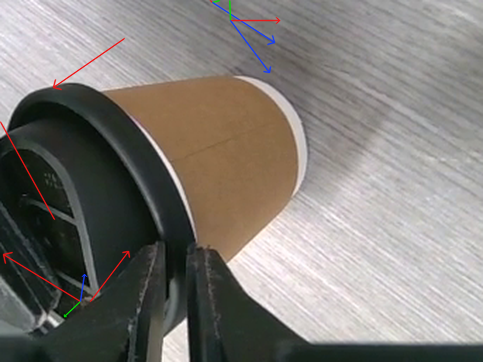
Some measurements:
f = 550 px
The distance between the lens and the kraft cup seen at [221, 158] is 17.4 centimetres.
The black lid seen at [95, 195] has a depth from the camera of 14.5 centimetres.
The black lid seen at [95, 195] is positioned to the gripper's left.
